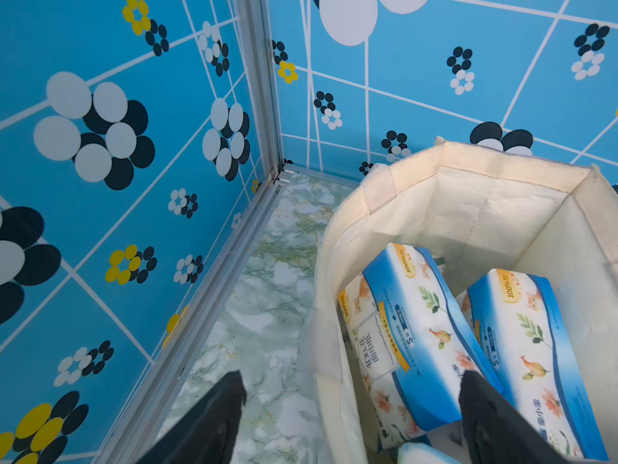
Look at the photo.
From the camera's view, the canvas bag at (530,215) is located, with respect to the hand, on the right.
The way the canvas bag at (530,215) must go, vertically in the frame, to land at the blue-and-white pack at (509,303) is down.
to line up with the gripper, the blue-and-white pack at (509,303) should go in the frame to the left.
